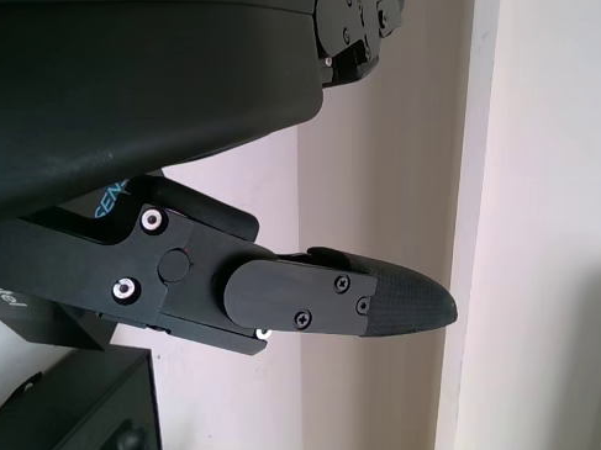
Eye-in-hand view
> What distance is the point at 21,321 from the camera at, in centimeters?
13.3 centimeters.
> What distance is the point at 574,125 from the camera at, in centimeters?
40.6 centimeters.
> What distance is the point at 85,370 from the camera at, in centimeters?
14.8 centimeters.
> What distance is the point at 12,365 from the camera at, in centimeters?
13.8 centimeters.
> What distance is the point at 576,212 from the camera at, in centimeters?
42.7 centimeters.
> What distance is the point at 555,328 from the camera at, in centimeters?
45.8 centimeters.
